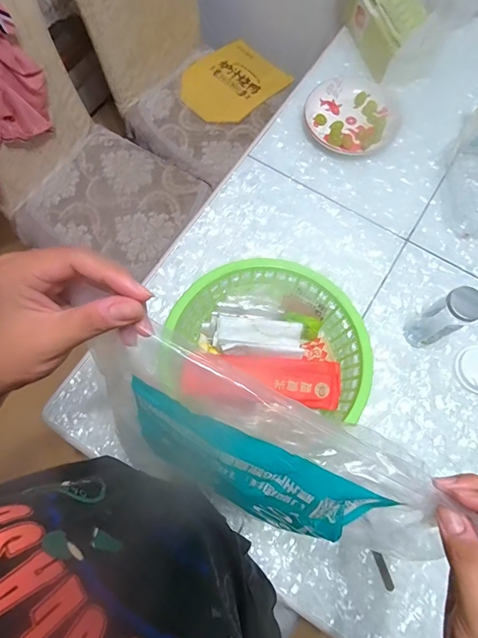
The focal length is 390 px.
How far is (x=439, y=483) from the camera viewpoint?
0.858 feet

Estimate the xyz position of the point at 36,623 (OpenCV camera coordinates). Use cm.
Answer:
(-10.3, 15.5, 19.7)

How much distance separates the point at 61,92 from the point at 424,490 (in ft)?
4.136

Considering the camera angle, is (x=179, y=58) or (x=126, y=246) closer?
(x=126, y=246)

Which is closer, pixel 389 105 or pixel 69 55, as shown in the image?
pixel 389 105

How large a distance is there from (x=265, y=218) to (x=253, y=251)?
0.076 m

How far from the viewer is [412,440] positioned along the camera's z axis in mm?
665

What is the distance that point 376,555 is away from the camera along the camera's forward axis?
0.609 metres

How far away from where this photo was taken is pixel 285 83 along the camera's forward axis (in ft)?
4.186

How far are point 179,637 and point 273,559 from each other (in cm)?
42.0

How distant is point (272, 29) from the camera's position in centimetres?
216.3

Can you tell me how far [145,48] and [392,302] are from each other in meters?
1.080

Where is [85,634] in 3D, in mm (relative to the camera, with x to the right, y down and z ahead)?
(-82, 170, 208)

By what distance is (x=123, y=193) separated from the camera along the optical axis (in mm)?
1158

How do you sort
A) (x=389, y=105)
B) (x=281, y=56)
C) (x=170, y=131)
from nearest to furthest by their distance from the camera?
(x=389, y=105), (x=170, y=131), (x=281, y=56)

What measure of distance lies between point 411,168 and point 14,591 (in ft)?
3.016

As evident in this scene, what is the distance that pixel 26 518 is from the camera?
0.791 feet

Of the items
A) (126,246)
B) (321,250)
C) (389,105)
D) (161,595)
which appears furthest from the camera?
(126,246)

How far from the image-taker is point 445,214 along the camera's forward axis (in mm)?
792

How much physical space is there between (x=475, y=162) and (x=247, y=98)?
2.447 feet

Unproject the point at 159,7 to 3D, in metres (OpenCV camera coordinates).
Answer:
(-0.233, -0.919, 1.140)

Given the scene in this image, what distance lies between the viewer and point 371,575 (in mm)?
601

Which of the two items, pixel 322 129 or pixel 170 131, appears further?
pixel 170 131
